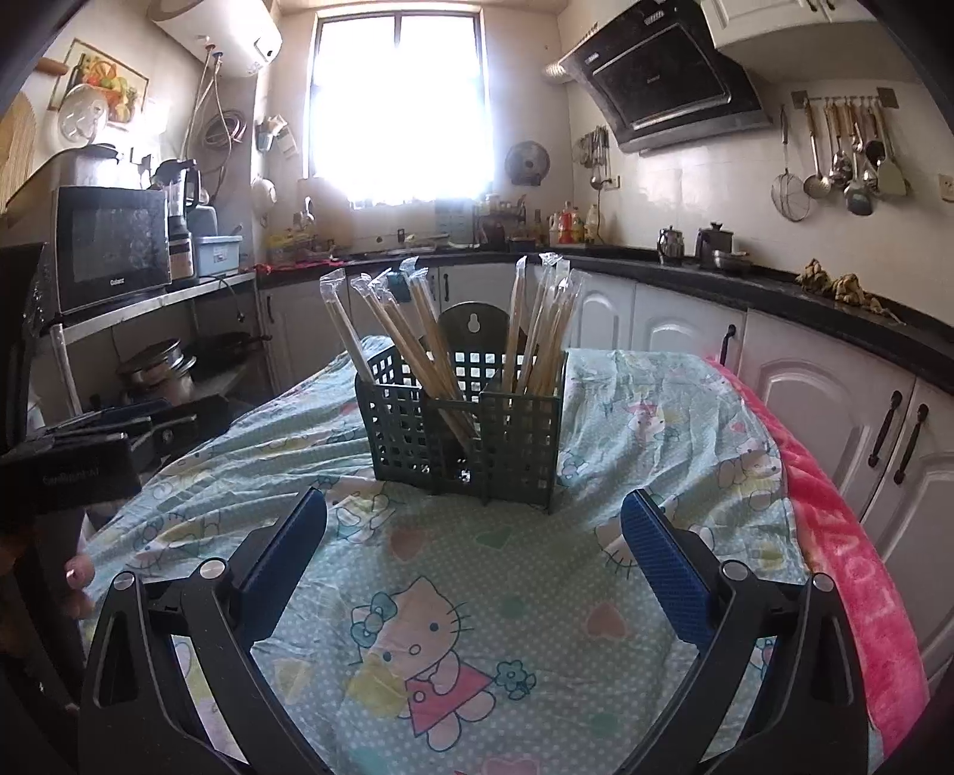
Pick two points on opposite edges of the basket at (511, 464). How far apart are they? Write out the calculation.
Physical size ~ 17.4 cm
Edge pixels: (448, 491), (468, 303)
Size in the image = sqrt((468 - 448)**2 + (491 - 303)**2) = 189 px
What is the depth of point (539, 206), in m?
2.03
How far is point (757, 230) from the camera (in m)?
0.89
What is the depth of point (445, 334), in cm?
34.3
